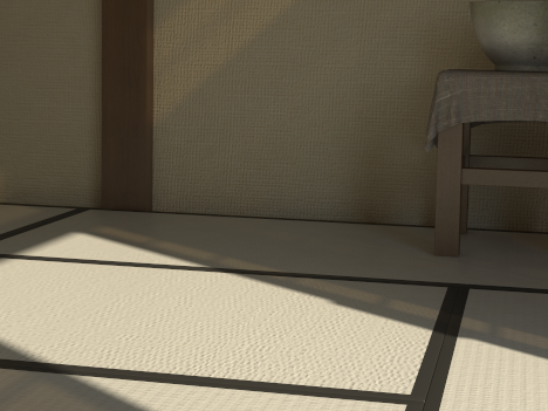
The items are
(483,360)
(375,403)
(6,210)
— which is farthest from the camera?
(6,210)

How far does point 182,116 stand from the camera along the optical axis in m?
4.15

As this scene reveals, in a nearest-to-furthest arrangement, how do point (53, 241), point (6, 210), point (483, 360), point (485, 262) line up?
point (483, 360) < point (485, 262) < point (53, 241) < point (6, 210)

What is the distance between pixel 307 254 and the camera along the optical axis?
10.9 feet

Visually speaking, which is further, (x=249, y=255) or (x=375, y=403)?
(x=249, y=255)

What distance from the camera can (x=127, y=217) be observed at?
4.00m

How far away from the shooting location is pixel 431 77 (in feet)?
12.8

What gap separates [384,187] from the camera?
13.1 feet

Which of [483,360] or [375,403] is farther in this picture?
[483,360]

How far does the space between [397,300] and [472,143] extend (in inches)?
52.6

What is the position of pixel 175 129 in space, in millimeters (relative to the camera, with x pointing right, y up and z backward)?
(-396, 306, -4161)

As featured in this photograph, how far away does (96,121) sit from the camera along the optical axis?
4.24 metres

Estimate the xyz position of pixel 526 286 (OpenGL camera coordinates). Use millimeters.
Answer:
(707, -226, -2905)

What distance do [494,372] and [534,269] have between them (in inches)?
42.6

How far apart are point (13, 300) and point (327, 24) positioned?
5.95 feet

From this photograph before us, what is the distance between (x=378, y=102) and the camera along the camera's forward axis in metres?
3.95

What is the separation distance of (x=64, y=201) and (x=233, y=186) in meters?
0.73

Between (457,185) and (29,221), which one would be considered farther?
(29,221)

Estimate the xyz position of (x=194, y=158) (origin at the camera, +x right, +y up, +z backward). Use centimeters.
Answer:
(-32, 19, -416)

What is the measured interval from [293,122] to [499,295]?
1.48 metres

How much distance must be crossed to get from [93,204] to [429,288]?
1868 mm

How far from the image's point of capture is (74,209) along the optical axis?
13.7 feet

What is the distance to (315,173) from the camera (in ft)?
13.3
